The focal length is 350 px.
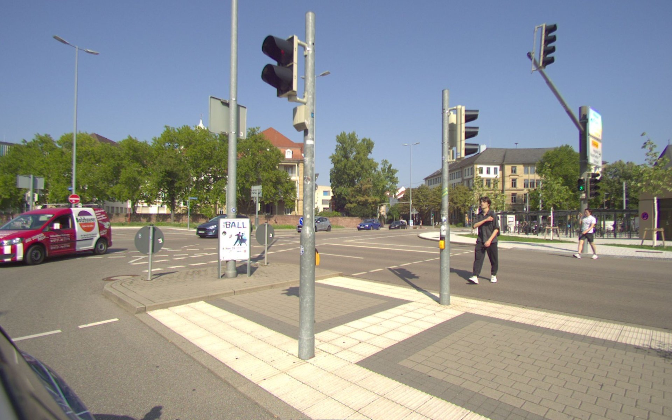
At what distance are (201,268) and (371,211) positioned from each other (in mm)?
70678

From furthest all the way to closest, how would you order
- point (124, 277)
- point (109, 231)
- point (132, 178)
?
point (132, 178) → point (109, 231) → point (124, 277)

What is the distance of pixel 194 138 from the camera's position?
64289mm

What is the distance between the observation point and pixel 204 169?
213ft

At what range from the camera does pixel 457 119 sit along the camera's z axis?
557 centimetres

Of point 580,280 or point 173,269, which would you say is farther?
point 173,269

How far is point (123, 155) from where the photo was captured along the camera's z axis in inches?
2665

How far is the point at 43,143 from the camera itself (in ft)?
240

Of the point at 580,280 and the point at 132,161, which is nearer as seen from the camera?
the point at 580,280

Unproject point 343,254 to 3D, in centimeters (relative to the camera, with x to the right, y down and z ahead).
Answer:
(49, 169, 1338)

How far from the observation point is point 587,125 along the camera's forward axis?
14.7 metres

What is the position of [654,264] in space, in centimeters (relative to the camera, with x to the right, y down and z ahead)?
(983, 165, 1060)

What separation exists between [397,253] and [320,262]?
377 centimetres

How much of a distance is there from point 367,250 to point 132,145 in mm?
63403

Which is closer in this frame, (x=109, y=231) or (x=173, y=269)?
(x=173, y=269)

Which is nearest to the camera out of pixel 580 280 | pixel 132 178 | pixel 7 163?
pixel 580 280

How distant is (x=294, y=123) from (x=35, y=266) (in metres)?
11.3

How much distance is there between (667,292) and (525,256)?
5.77 m

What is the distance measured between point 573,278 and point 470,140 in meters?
4.73

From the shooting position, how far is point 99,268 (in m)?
10.1

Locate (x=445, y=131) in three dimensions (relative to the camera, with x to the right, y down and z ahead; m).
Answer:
(1.90, -1.25, 5.79)

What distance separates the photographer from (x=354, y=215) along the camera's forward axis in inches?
3002

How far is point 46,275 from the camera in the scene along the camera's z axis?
8919 mm
